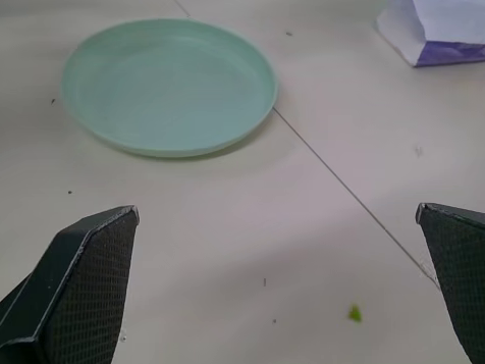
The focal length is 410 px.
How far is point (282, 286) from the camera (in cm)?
26.4
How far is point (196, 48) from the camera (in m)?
0.43
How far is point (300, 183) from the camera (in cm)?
32.7
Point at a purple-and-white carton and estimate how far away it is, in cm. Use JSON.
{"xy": [447, 17], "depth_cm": 44.0}
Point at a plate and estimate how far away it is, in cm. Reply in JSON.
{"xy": [169, 84], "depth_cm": 38.6}
